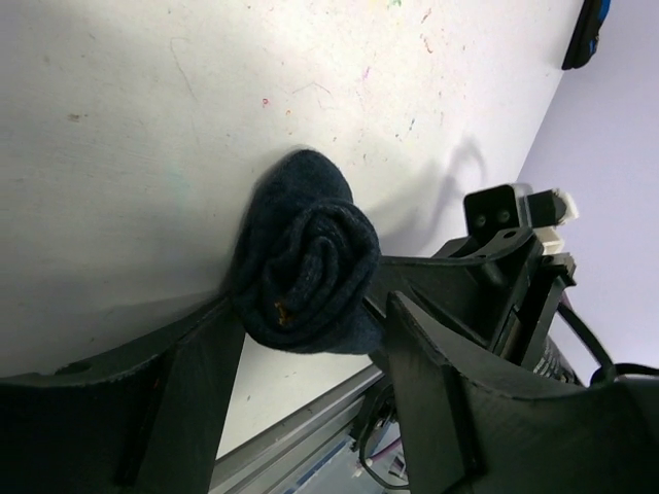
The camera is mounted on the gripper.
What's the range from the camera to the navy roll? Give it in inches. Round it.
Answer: 5 inches
